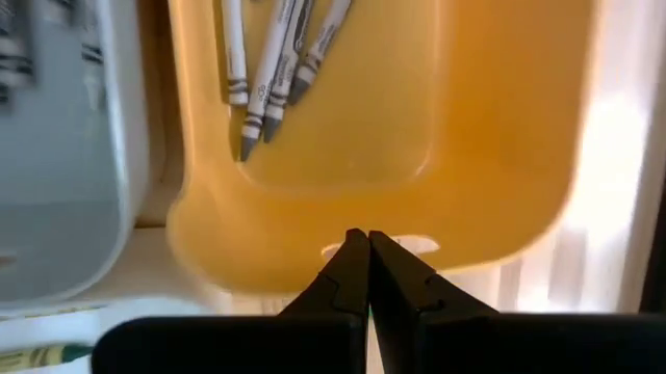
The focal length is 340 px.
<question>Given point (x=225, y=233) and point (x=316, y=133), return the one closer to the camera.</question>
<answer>Point (x=225, y=233).</answer>
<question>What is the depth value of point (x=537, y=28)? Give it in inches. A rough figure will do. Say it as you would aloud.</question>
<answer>Five inches.</answer>
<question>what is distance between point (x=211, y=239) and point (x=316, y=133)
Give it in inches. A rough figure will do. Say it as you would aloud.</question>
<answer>Three inches.</answer>
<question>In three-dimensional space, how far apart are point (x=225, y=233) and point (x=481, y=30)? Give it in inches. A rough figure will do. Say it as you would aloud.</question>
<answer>Six inches.</answer>
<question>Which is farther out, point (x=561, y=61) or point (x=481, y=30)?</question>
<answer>Point (x=481, y=30).</answer>
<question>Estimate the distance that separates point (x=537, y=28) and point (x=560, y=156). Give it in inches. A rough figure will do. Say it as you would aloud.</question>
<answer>Two inches.</answer>
